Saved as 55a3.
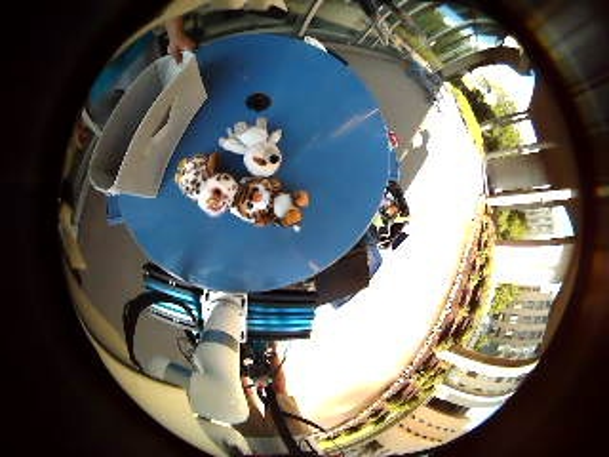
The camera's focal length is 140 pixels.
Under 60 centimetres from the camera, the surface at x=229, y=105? yes
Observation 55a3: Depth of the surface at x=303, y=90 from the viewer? roughly 40.2 centimetres
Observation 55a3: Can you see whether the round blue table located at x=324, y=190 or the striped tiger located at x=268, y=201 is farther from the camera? the round blue table
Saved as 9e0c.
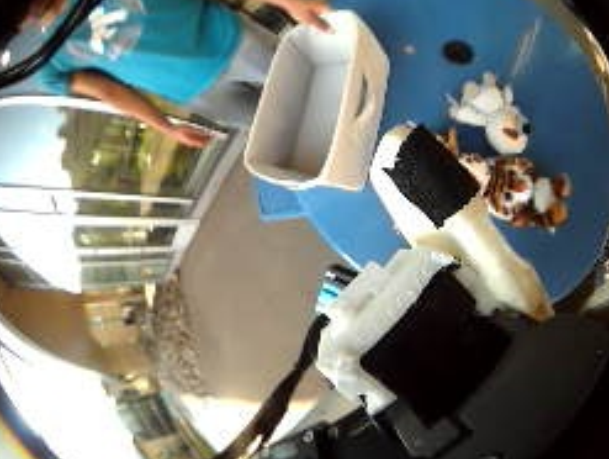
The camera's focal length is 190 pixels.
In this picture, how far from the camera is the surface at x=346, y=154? roughly 27.9 centimetres
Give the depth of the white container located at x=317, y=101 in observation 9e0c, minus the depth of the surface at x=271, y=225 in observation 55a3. 5.9 centimetres
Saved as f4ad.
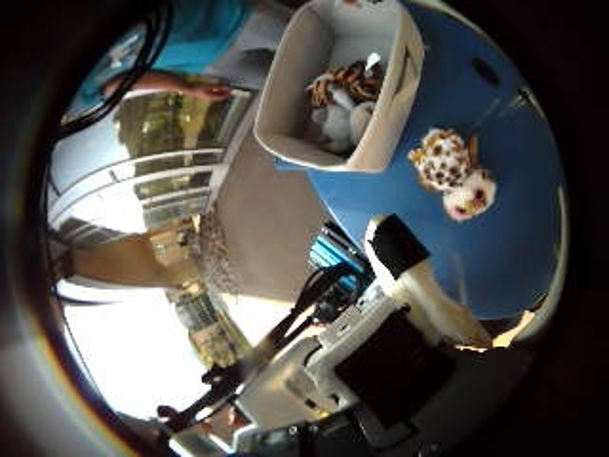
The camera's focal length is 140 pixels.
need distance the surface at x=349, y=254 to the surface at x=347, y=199 roughly 17.6 centimetres
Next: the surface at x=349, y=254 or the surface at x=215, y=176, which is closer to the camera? the surface at x=349, y=254
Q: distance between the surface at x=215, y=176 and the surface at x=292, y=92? roughly 307.3 centimetres
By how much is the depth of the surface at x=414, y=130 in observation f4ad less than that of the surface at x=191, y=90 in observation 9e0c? 23.2 centimetres
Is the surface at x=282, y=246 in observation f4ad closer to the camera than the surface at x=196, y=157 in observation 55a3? no
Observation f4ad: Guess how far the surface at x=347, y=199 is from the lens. roughly 33.7 centimetres
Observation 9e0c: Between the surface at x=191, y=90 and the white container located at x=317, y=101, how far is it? roughly 40.6 centimetres
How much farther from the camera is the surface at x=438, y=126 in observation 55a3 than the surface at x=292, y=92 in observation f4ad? 229.1 centimetres
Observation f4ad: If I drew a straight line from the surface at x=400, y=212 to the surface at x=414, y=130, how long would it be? roughly 16.3 centimetres
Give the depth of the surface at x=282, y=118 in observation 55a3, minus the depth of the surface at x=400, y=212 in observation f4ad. 11.5 centimetres
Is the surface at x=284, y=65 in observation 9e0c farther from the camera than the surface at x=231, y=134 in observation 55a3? yes
